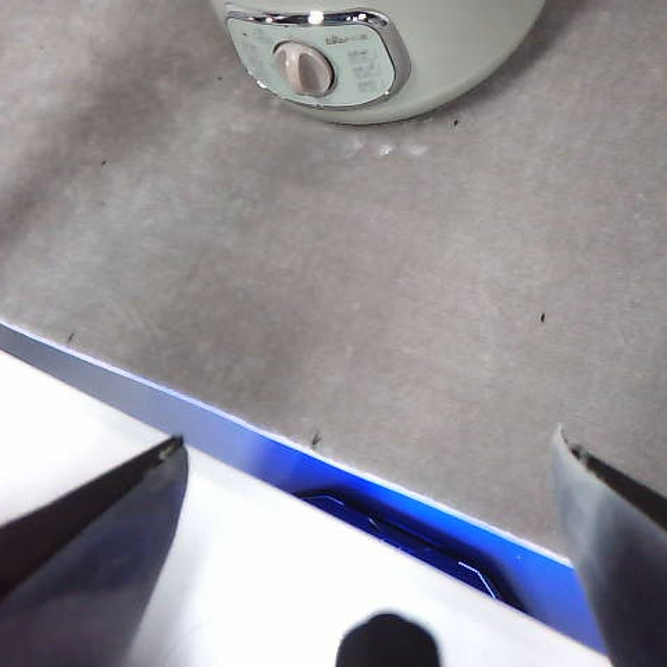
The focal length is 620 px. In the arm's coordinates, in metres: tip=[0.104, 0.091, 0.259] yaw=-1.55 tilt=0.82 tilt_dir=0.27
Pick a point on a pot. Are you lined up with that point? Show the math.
Pot: at (445, 59)
Going straight down, the gripper lands at: (489, 563)
Offset right in the image ≈ -0.004 m
Offset up in the image ≈ 0.295 m
Image right, in the arm's axes = (cos(yaw), sin(yaw)) = (cos(-1.55), sin(-1.55)) = (0.021, -1.000)
Image up, in the arm's axes = (-sin(yaw), cos(yaw)) = (1.000, 0.021)
Move = offset right × image right + offset up × image up = -0.004 × (0.021, -1.000) + 0.295 × (1.000, 0.021) = (0.295, 0.010) m
Goal = tip + move = (0.104, 0.091) + (0.295, 0.010) = (0.399, 0.101) m
Distance to move = √(0.295² + 0.010²) = 0.295 m
Lined up (within 0.02 m)? 0.295 ≥ 0.02, so no
